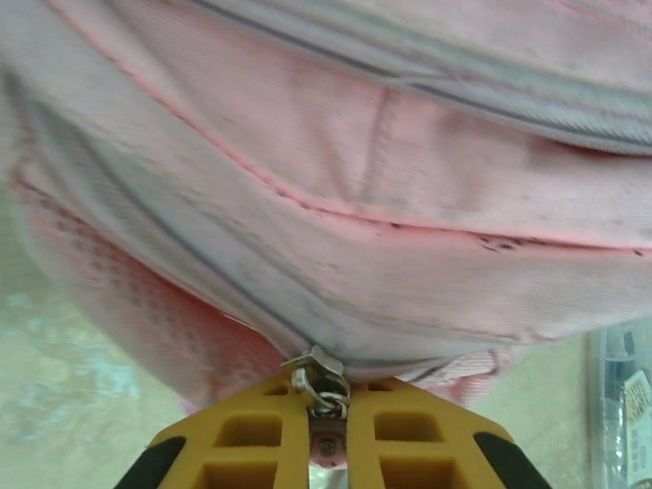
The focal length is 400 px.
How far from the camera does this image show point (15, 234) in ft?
0.447

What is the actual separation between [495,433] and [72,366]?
14.4 centimetres

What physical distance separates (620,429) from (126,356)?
10.53 inches

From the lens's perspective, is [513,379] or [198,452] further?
[513,379]

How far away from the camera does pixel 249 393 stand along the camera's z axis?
0.261 feet

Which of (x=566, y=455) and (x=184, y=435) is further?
(x=566, y=455)

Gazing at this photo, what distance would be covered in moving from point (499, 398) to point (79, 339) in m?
0.205

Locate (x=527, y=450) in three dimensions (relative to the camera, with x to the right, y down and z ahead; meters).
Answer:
(0.117, 0.119, 0.224)

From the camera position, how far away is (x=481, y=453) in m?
0.058

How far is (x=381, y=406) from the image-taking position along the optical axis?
0.072 m

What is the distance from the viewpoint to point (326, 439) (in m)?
0.068

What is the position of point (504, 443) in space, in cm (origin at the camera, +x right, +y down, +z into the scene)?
(2.8, 3.1, 6.0)

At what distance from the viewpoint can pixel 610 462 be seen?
231mm

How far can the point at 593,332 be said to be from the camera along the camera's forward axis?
240 mm

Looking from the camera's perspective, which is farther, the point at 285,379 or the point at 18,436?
the point at 18,436

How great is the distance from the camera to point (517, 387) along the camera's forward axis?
22.0 centimetres

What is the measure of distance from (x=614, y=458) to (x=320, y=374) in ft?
0.817
